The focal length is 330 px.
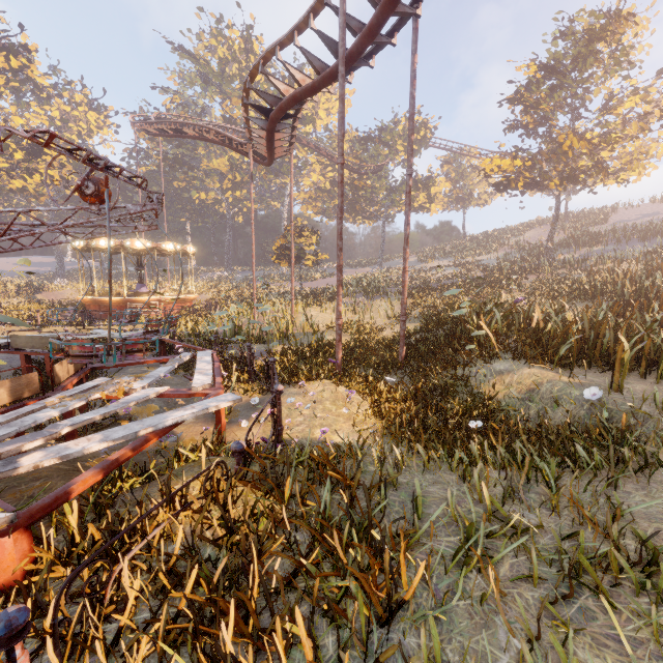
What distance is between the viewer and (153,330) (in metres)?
6.97

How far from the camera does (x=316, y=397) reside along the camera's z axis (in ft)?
24.7

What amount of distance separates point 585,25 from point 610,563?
3048cm

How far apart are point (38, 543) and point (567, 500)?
15.5ft

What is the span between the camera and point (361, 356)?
1196 cm

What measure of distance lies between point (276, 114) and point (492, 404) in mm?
12025

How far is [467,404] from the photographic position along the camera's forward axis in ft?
21.5

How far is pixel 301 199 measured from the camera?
56719 mm

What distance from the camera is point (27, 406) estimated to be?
4633 millimetres

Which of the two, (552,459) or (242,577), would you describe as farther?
(552,459)

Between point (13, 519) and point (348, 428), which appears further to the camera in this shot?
point (348, 428)

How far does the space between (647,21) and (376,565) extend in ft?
102

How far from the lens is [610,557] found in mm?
2193

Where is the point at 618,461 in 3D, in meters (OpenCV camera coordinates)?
(2.93, 1.32, 3.38)

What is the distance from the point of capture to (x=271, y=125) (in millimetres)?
12820

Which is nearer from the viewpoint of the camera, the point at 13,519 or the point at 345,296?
the point at 13,519

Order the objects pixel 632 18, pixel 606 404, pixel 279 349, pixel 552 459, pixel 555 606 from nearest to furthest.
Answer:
pixel 555 606 < pixel 552 459 < pixel 606 404 < pixel 279 349 < pixel 632 18

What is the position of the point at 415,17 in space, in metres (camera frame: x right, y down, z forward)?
(2.14, -7.96, 8.39)

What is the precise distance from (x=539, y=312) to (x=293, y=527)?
356 inches

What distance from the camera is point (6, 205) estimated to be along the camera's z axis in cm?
5362

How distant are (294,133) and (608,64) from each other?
67.8 feet

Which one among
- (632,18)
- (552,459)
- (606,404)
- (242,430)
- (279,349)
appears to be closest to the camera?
(552,459)

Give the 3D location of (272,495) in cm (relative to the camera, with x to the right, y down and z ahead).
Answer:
(-58, 161, 326)
